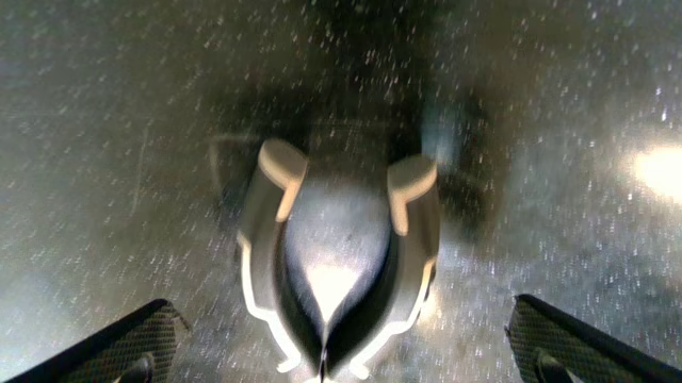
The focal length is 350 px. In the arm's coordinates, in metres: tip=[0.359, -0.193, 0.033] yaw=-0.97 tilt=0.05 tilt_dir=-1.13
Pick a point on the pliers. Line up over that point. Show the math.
Pliers: pixel (256, 250)
Going straight down, the gripper lands at: (335, 267)
Offset right in the image ≈ -0.023 m
Offset up in the image ≈ 0.014 m
Image right, in the arm's axes = (cos(yaw), sin(yaw)) = (cos(-0.97), sin(-0.97)) = (0.565, -0.825)
Image up, in the arm's axes = (-sin(yaw), cos(yaw)) = (0.825, 0.565)
Move = offset right · image right + offset up · image up = -0.023 · (0.565, -0.825) + 0.014 · (0.825, 0.565) = (-0.001, 0.027) m
New position = tip + move = (0.359, -0.193) + (-0.001, 0.027) = (0.358, -0.166) m
Distance to move = √((-0.001)² + 0.027²) = 0.027 m
Already lined up (within 0.02 m)? 0.027 ≥ 0.02, so no
